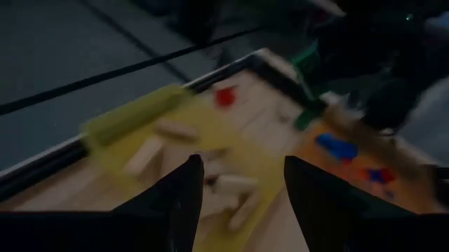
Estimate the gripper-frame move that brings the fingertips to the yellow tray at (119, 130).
left: 18.0 cm / down: 7.1 cm / forward: 24.0 cm
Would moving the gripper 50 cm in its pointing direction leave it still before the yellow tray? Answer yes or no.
no
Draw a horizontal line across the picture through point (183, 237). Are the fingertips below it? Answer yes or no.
no
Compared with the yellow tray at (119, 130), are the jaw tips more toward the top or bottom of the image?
bottom
